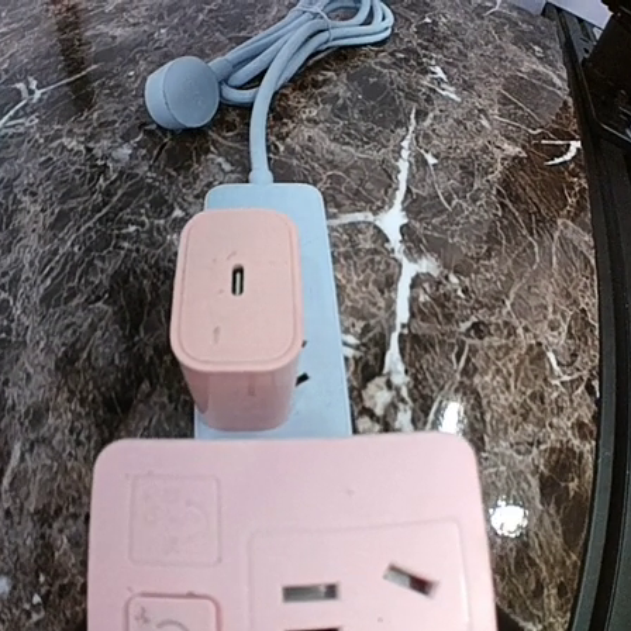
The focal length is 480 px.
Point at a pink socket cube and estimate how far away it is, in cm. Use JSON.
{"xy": [237, 337], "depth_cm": 9.8}
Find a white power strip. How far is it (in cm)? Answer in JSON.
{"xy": [321, 414], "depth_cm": 13.0}
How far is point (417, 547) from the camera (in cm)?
6.5
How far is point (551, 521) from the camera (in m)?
0.153
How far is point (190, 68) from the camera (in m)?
0.204
